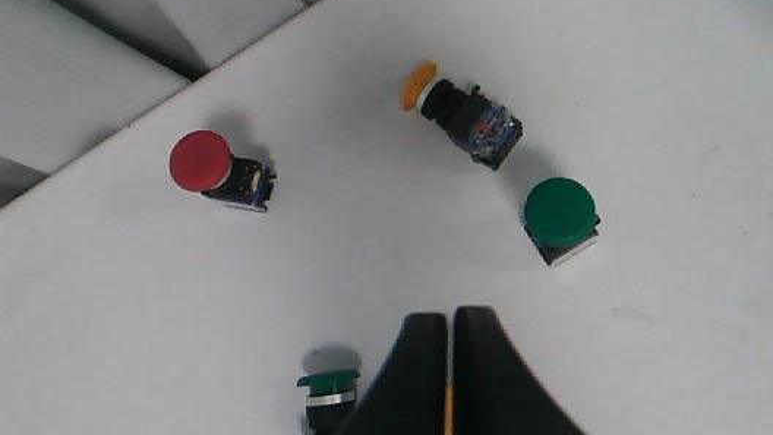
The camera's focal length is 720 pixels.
**With the gripper camera view in mind, would the green button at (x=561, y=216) be narrower than 50 mm? Write 1 for yes and 0 for no.**
1

**Looking at the gripper camera image, is the red cap at (x=199, y=160) narrower than 20 mm? Write 1 for yes and 0 for no.**
0

**Looking at this image, is the green button placed to the right or the left of the red cap at (x=199, y=160)?**
right

